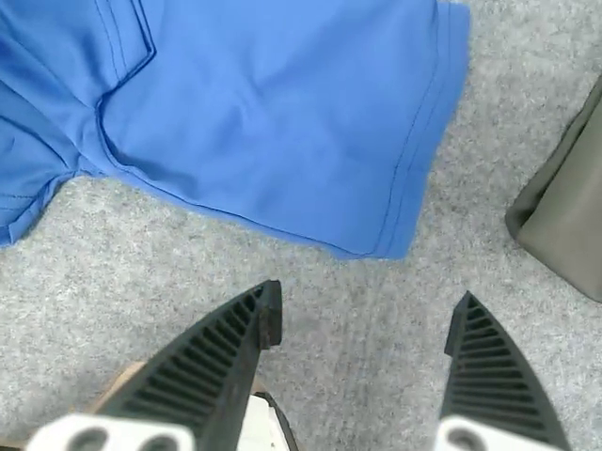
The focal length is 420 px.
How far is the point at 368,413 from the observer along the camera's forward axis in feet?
0.826

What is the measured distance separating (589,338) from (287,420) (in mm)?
190

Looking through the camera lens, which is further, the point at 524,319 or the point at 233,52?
the point at 524,319

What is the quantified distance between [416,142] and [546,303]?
12.6 centimetres

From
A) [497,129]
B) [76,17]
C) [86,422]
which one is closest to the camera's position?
[86,422]

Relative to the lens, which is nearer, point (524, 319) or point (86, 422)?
point (86, 422)

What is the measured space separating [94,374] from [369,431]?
16.1cm

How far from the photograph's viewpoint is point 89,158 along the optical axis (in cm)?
22.4

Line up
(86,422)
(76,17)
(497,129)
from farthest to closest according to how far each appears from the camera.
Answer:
(497,129) > (76,17) > (86,422)

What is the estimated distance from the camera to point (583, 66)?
24.5 cm

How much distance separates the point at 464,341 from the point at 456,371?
0.45 inches

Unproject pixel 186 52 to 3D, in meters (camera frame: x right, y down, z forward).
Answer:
(-0.065, -0.092, 0.226)

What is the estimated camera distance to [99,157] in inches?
8.82

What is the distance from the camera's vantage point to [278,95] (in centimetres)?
23.2

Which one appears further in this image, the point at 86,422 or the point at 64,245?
the point at 64,245

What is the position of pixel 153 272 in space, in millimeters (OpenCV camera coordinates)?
(-86, 25, 235)

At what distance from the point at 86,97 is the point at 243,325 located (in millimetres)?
175

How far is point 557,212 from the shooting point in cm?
23.1

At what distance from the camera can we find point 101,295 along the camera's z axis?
233mm

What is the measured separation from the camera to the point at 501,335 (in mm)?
102

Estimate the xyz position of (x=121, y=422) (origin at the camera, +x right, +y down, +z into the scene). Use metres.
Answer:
(-0.032, 0.034, 0.074)

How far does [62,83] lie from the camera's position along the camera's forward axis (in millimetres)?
218
